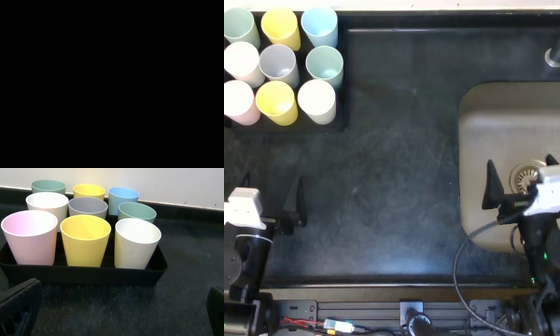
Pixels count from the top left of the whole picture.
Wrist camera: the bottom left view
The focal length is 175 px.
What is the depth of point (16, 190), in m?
0.474
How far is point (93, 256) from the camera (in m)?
0.267
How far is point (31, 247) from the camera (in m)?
0.245
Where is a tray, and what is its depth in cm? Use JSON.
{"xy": [82, 274], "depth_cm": 27.4}
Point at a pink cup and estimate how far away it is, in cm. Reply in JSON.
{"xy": [29, 238], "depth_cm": 23.2}
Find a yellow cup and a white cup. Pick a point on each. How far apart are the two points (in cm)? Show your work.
Yellow cup: pixel (85, 240), depth ≈ 24.1 cm
White cup: pixel (136, 243), depth ≈ 26.0 cm
Difference in the image plane ≈ 7.3 cm
Depth difference = 26.0 − 24.1 = 1.9 cm
Total distance = √(difference in the image plane² + depth difference²) = √(7.3² + 1.9²) = 7.5 cm
